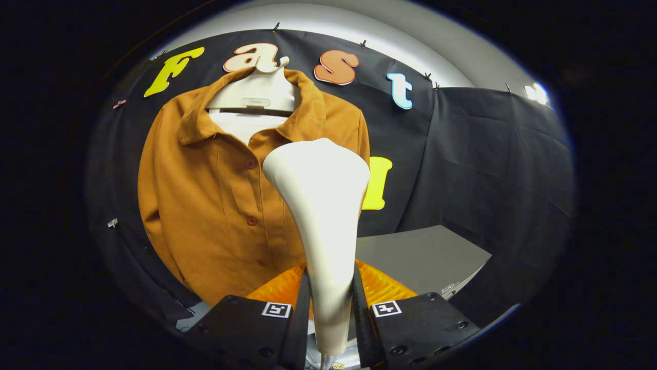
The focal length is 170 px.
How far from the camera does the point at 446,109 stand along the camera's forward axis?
2.670 ft

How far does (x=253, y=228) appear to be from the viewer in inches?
9.28

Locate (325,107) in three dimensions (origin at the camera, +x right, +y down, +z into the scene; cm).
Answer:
(-1.1, -15.5, 23.6)

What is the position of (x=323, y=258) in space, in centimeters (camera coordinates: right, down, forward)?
(-0.6, 5.1, 10.5)

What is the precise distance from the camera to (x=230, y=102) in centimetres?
18.4

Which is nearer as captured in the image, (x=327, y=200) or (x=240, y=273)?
(x=327, y=200)

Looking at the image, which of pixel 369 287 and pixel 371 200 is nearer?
pixel 369 287

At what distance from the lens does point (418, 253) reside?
410 millimetres

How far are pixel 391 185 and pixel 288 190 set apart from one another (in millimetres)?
912

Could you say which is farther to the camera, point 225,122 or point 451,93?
point 451,93

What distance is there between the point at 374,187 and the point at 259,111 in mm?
757

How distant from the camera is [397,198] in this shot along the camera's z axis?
1001 millimetres

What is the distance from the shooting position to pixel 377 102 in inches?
27.54

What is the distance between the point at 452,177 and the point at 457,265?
0.736m

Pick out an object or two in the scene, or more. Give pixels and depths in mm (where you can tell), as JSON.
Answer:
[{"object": "table", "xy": [418, 257], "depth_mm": 392}, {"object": "brown shirt", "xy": [215, 205], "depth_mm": 206}, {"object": "garment steamer", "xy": [321, 205], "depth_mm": 108}, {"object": "white hanger", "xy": [256, 95]}]

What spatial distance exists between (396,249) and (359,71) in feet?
2.850

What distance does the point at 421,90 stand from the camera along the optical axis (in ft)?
2.500

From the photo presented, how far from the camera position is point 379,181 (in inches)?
34.63
